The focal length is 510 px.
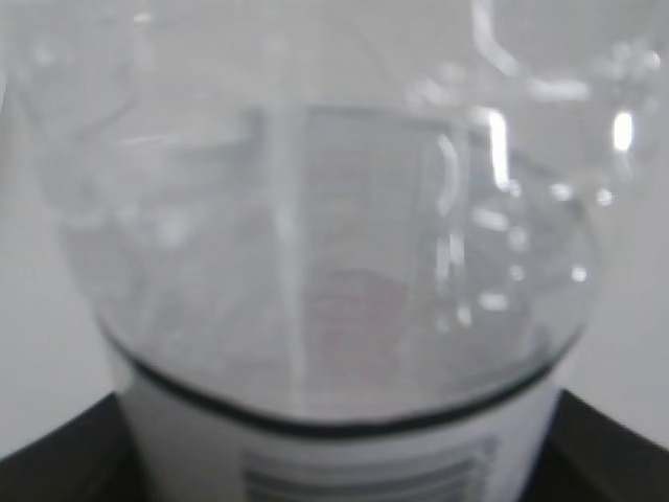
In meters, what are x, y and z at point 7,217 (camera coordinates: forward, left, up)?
(0.379, 0.241, 0.011)

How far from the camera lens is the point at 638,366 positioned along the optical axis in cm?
25.9

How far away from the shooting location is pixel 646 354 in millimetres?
262

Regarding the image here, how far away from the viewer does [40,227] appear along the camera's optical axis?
0.37 metres

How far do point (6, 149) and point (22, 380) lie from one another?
0.618ft

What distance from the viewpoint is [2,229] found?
37.5 centimetres

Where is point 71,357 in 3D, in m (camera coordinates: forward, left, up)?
(0.331, 0.169, -0.080)

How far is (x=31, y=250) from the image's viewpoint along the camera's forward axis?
0.36m

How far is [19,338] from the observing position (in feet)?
1.11

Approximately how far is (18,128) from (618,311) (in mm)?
444

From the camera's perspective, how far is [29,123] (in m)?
0.41

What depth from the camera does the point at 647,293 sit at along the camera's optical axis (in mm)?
278

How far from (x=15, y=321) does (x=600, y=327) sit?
1.185 feet

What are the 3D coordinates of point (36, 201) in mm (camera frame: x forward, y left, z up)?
(382, 222, 23)

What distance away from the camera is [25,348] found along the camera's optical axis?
0.33 m
